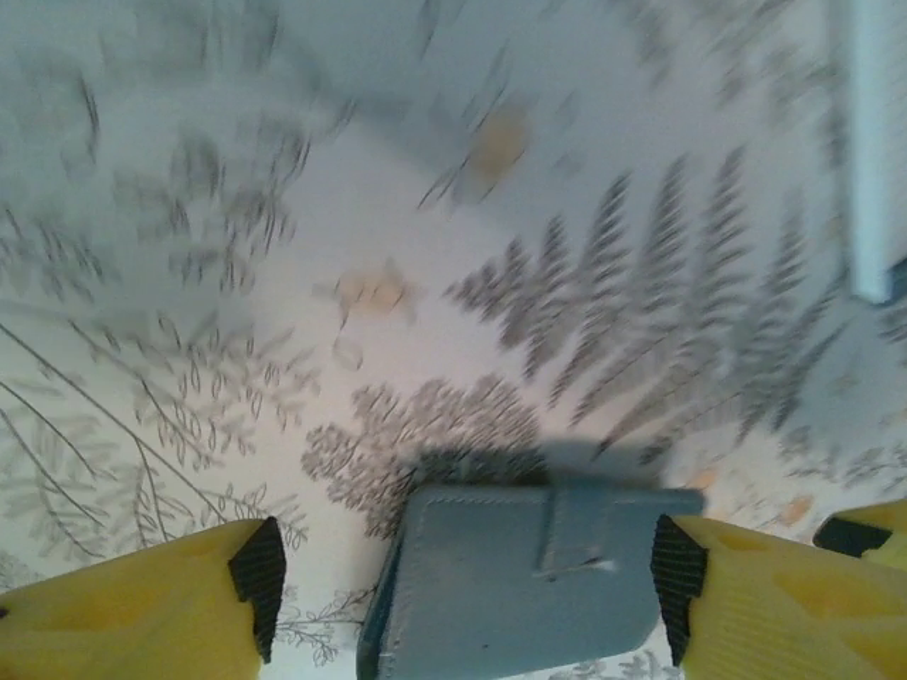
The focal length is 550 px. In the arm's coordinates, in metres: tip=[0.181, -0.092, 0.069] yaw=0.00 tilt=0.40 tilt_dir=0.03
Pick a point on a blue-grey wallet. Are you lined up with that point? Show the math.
Blue-grey wallet: at (496, 611)
Spot straight below the gripper: (379, 391)
Offset right in the image ≈ 0.024 m
Offset up in the image ≈ -0.073 m
Image right, in the arm's axes = (cos(yaw), sin(yaw)) = (cos(0.00), sin(0.00)) = (1.000, 0.000)
Image up, in the arm's axes = (-sin(yaw), cos(yaw)) = (0.000, 1.000)
Move = offset right × image right + offset up × image up = 0.024 × (1.000, 0.000) + (-0.073) × (0.000, 1.000) = (0.024, -0.073) m
Target = tip + move = (0.181, -0.092) + (0.024, -0.073) = (0.205, -0.165) m
Length of the move = √(0.024² + (-0.073)²) = 0.077 m
Lined up (within 0.02 m)? 0.077 ≥ 0.02, so no
